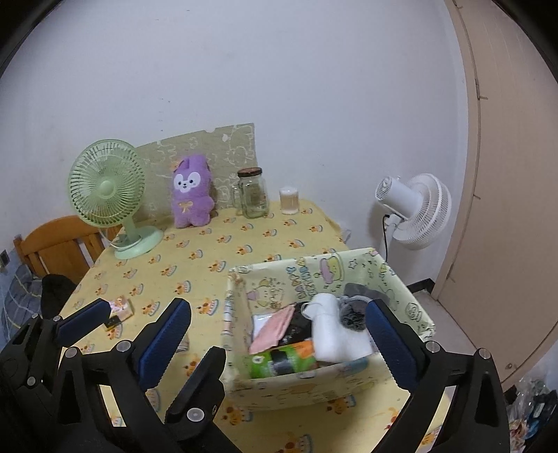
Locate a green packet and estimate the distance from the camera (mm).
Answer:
(279,361), 201 mm

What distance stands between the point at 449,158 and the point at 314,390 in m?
1.14

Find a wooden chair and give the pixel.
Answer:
(56, 247)

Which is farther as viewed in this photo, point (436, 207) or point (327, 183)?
point (327, 183)

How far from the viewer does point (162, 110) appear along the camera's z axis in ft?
1.74

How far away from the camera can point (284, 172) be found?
0.71 metres

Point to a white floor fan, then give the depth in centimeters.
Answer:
[415, 213], 62.6 centimeters

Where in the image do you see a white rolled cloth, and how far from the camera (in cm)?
(331, 331), 20.4 cm

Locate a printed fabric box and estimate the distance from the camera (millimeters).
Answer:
(412,300), 188 millimeters

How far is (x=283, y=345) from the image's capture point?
0.737 ft

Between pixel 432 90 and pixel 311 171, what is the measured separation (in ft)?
2.34

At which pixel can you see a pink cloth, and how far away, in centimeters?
(272,331), 22.7 centimeters

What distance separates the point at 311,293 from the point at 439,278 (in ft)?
4.20

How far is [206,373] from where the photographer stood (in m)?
0.08

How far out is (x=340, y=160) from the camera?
712mm

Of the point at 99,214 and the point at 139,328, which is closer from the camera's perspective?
the point at 139,328

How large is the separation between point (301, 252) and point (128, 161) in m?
0.46

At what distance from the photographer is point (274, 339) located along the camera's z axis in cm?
21.1

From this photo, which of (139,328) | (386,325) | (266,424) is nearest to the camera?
(386,325)

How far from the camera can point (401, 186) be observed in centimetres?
61.0

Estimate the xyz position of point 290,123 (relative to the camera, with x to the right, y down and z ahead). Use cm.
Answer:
(4.4, -38.1, 62.9)

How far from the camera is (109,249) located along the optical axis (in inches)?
21.56

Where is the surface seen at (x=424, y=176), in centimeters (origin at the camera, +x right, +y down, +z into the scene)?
(53.8, -23.0, 62.5)
